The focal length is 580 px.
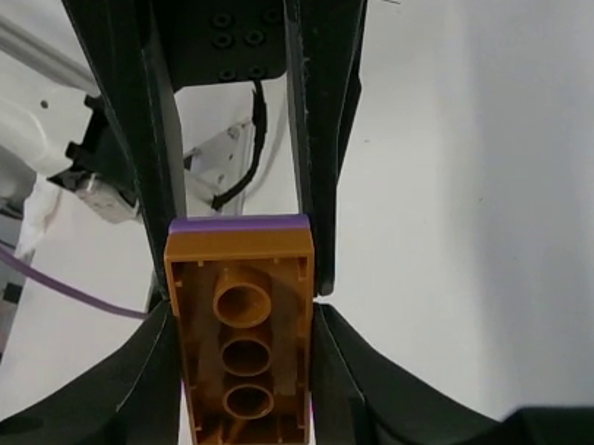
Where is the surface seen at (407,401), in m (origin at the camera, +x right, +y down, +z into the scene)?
(0.016, 0.026, 0.083)

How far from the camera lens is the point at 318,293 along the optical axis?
156 millimetres

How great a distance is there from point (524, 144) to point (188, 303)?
287mm

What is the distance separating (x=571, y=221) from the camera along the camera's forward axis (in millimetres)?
319

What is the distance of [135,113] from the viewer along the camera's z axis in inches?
5.33

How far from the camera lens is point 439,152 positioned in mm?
402

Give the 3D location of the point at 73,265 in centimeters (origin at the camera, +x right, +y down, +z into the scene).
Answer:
(-30.4, 5.9, 76.2)

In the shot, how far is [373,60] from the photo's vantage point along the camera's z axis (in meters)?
0.494

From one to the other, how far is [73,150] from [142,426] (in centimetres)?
39.2

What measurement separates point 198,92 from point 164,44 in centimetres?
53.4

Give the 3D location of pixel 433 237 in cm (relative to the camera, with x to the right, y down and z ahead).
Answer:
(8.7, 1.0, 37.7)

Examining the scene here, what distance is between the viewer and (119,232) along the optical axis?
0.704 metres

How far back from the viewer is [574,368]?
287mm

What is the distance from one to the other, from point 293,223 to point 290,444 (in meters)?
0.060

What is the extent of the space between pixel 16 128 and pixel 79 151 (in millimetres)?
48

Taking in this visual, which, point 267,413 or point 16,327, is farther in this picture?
point 16,327

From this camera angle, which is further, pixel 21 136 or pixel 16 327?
pixel 16 327

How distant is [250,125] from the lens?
0.581 metres

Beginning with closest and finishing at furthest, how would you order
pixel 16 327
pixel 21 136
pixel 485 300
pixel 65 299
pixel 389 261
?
pixel 485 300, pixel 389 261, pixel 21 136, pixel 65 299, pixel 16 327

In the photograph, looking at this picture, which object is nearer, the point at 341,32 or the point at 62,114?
the point at 341,32

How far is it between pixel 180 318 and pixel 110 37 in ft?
0.217

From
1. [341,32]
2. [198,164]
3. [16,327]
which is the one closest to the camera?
[341,32]

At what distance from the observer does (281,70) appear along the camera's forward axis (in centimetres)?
18.8
